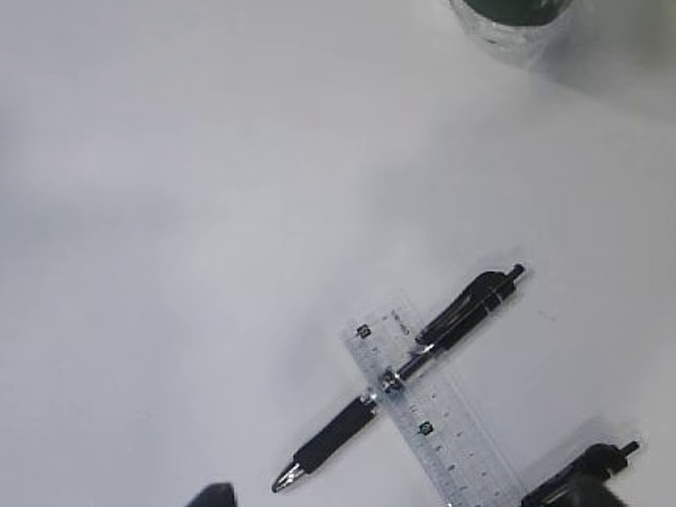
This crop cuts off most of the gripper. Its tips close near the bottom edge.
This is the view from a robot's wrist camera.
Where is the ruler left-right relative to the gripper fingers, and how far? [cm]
right: 4.0 cm
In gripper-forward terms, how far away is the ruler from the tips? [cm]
18.1 cm
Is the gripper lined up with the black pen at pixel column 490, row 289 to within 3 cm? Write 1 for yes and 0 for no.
0
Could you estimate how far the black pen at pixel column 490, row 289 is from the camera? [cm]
33.9 cm
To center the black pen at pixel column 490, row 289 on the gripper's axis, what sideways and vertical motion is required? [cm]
right: 4.6 cm and down: 4.6 cm
